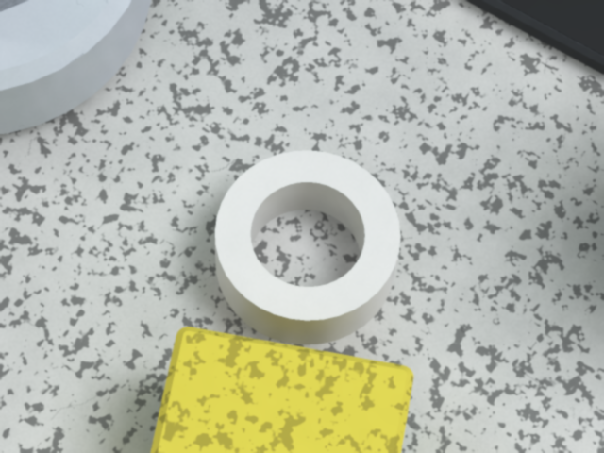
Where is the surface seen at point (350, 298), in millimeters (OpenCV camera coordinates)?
(13, 20, 615)

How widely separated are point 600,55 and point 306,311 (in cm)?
12.4

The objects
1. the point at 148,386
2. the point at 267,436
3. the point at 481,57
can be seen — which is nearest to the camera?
the point at 267,436

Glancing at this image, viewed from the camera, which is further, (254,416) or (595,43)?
(595,43)

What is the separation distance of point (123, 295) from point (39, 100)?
61 mm

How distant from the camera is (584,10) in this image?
66.7 centimetres

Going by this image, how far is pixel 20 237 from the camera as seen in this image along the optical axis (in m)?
0.640

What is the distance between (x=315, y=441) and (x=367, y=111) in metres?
0.123

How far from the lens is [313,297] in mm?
615

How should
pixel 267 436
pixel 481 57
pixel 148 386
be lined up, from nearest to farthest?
pixel 267 436 → pixel 148 386 → pixel 481 57

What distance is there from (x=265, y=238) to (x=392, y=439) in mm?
90

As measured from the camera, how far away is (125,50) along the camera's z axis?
2.148 ft

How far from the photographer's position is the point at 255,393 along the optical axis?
581 mm

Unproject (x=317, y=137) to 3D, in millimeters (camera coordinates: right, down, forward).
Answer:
(5, -26, 656)

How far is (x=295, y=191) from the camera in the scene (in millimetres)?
634

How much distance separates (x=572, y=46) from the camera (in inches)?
26.12

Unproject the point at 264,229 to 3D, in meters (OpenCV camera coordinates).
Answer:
(-0.011, 0.001, 0.644)

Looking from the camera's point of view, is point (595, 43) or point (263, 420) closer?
point (263, 420)

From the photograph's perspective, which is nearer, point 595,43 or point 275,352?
point 275,352

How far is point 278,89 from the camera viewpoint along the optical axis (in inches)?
26.08

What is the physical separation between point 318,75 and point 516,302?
9.1 cm

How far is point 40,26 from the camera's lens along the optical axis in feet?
2.062
